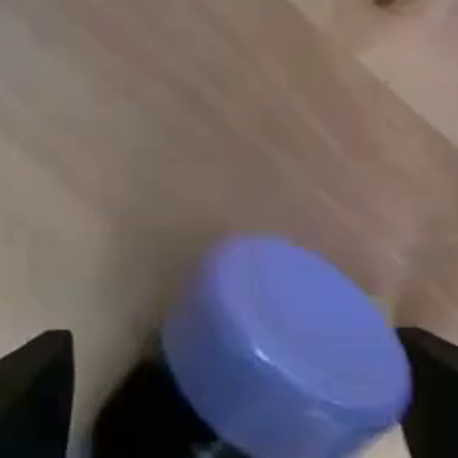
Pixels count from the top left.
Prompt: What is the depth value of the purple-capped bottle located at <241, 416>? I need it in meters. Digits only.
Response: 0.083

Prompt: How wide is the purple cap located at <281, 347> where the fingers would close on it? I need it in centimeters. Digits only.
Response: 3.0

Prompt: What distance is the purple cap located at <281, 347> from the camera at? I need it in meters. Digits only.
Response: 0.082

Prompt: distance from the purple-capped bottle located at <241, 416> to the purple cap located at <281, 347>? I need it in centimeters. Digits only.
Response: 1.0

